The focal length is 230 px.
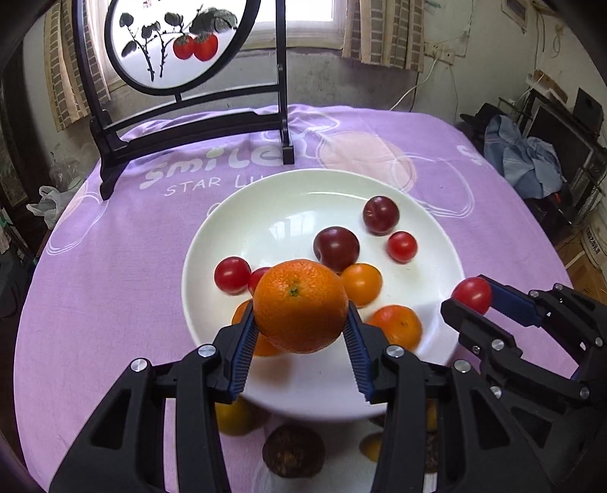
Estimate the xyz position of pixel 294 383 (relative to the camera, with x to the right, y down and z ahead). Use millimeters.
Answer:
(-4, 99, 153)

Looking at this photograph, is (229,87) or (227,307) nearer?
(227,307)

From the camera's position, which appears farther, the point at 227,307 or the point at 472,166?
the point at 472,166

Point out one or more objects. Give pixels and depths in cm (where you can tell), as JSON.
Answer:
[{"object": "white plate", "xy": [265, 212], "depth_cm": 25.0}, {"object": "purple cloth", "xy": [95, 265]}]

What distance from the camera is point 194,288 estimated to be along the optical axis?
0.586 feet

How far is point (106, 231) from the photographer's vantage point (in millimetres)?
249

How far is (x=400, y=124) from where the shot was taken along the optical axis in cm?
41.3

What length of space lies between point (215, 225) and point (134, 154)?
0.976 feet

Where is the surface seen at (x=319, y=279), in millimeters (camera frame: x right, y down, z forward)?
(8, 13, 100)

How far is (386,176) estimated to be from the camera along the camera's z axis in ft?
1.013

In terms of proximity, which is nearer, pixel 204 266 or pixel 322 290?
pixel 322 290

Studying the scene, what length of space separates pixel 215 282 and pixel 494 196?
0.438 metres

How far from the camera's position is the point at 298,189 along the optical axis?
0.264 m

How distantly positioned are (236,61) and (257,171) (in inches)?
29.66

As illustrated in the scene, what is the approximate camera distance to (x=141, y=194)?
0.962 ft

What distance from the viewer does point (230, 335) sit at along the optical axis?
90 mm

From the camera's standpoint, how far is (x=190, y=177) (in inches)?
12.12

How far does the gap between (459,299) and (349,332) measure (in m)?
0.079
